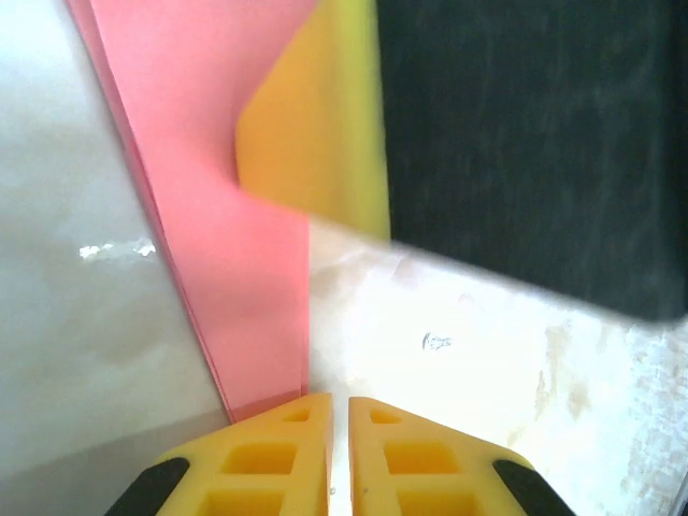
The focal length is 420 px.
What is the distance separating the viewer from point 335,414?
3.96 inches

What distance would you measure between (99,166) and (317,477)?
0.059 meters

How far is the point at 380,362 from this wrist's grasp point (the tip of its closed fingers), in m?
0.020

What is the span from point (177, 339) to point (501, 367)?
4.54 inches

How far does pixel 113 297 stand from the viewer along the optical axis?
0.069m

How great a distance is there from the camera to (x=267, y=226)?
3.38 inches

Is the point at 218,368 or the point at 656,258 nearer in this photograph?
the point at 656,258

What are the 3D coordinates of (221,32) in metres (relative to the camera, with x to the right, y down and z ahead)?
(-0.021, -0.042, 0.078)

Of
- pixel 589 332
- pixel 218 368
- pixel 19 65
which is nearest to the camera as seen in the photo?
pixel 19 65

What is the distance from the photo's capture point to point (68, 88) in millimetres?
64

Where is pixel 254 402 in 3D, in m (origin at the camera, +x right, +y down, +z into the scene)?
(-0.017, 0.029, 0.086)

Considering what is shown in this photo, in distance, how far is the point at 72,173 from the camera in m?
0.065

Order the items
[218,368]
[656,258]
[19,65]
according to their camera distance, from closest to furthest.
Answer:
[656,258], [19,65], [218,368]

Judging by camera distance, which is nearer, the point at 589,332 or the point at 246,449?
the point at 246,449

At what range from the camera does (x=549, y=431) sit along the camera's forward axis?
175mm

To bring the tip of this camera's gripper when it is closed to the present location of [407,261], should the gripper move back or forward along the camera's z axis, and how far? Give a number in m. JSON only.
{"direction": "forward", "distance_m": 0.021}

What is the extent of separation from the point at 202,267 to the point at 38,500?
43mm

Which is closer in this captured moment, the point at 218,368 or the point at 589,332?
the point at 218,368

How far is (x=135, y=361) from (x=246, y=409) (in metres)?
0.024

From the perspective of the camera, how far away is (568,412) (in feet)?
0.614

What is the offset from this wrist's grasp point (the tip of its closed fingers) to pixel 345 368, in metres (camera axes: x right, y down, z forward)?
(0.001, -0.009, 0.008)

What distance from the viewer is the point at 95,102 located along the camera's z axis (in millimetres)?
66

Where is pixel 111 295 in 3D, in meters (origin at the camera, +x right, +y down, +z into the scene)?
(-0.037, 0.005, 0.069)

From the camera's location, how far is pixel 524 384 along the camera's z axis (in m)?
0.159

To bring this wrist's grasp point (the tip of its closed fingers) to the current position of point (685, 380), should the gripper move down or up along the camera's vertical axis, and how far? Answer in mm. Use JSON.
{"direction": "down", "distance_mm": 59}

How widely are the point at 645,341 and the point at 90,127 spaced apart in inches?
12.17
